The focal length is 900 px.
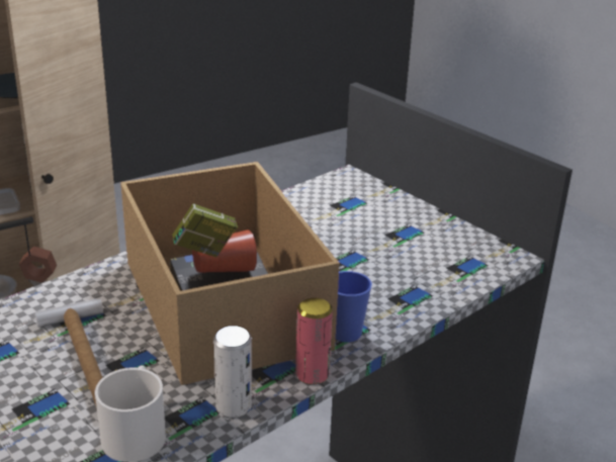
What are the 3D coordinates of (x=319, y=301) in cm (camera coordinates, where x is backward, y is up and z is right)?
(-136.6, -10.8, 1.7)

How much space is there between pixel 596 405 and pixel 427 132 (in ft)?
4.398

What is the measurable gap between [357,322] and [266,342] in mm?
162

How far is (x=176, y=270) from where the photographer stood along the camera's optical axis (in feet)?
5.171

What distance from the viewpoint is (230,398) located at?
1.309 metres

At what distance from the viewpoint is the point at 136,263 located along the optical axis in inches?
63.06

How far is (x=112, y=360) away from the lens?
4.724 feet

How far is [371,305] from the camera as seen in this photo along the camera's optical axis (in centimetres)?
159.5

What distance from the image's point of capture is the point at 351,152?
2.066 m

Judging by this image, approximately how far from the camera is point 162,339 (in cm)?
148.2

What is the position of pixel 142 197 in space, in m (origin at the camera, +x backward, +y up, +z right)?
(-1.631, 0.061, -0.302)

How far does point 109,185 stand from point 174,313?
1.270 meters

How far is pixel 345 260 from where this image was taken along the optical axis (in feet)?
5.657

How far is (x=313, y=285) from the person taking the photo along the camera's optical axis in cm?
139.7

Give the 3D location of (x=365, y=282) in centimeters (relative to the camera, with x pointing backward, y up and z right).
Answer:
(-149.2, -8.6, 9.6)

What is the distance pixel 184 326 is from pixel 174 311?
0.026m
